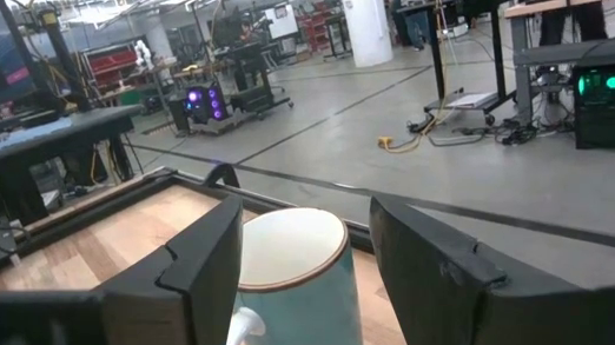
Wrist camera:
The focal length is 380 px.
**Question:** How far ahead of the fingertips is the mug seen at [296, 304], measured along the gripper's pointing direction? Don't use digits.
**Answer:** eight centimetres

